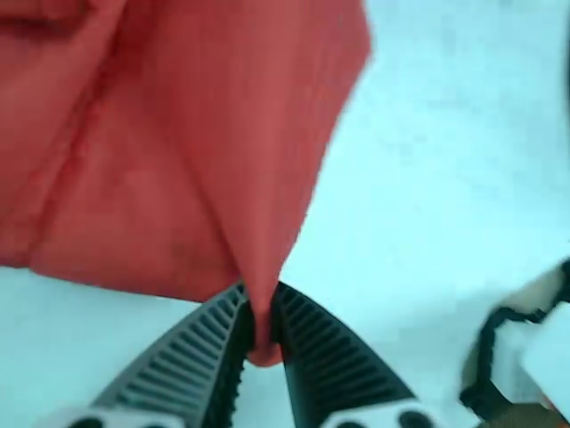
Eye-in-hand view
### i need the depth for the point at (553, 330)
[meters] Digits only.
0.196

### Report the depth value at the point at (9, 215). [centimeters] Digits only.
13.0

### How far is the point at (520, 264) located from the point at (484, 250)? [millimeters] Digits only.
28

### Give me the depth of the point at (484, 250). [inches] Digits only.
7.6

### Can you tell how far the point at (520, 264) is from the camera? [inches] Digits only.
8.1

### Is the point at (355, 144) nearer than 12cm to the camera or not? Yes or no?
No.

